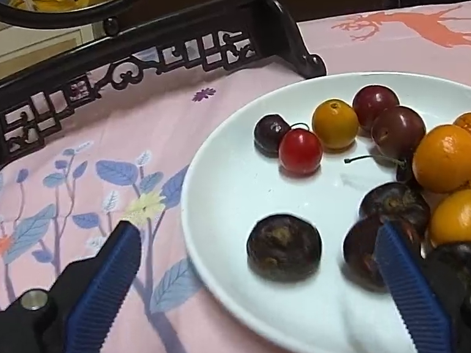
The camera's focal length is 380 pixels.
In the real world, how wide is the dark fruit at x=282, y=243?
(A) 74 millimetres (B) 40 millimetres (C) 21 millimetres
B
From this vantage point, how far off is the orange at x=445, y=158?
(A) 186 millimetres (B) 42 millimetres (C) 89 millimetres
A
